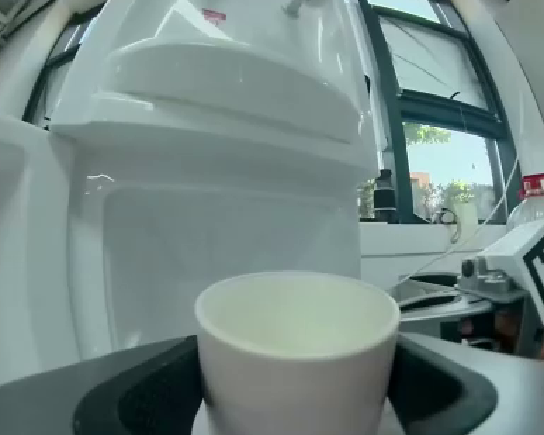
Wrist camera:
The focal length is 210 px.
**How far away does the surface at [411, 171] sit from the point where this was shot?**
938 millimetres

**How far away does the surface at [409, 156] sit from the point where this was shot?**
948 millimetres

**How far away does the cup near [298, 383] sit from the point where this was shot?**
48 millimetres

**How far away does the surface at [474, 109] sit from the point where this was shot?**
902 millimetres

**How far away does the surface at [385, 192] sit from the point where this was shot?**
797 millimetres

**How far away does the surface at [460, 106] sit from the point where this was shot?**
913 millimetres

